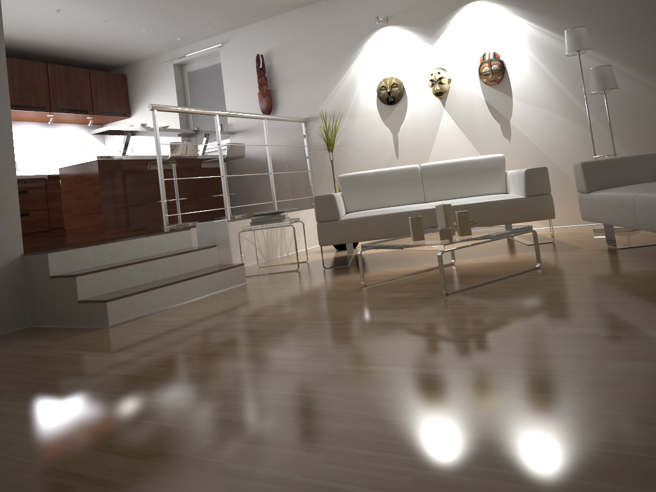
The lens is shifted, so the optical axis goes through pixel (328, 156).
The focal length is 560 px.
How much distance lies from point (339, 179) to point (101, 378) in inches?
121

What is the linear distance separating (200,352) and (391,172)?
2.91 m

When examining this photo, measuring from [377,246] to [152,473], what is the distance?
7.00 feet

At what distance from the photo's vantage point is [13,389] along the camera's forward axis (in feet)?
6.91

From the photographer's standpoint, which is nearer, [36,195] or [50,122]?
[36,195]

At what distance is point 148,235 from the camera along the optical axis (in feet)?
13.3

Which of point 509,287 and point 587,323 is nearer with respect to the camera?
point 587,323

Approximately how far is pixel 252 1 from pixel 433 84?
221 centimetres

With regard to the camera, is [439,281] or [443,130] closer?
[439,281]

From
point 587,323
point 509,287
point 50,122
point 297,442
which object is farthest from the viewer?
point 50,122

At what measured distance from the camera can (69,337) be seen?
9.77ft

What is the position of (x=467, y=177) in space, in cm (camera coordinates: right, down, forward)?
(120, 18, 481)

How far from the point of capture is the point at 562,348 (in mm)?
1775

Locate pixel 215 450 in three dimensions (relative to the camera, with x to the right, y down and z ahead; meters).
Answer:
(-0.27, 0.71, 1.35)

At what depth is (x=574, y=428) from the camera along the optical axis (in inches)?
48.5

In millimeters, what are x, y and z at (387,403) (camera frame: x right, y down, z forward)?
(159, 666, 1508)

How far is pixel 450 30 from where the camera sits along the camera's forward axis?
18.7ft

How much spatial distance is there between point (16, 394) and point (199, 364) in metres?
0.66

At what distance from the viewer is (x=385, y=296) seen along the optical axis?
2993mm

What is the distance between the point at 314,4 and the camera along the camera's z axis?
653 centimetres

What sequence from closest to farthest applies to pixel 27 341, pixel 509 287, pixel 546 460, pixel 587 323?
1. pixel 546 460
2. pixel 587 323
3. pixel 509 287
4. pixel 27 341

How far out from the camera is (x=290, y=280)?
13.1 ft

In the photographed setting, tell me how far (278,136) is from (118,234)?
2.33 m
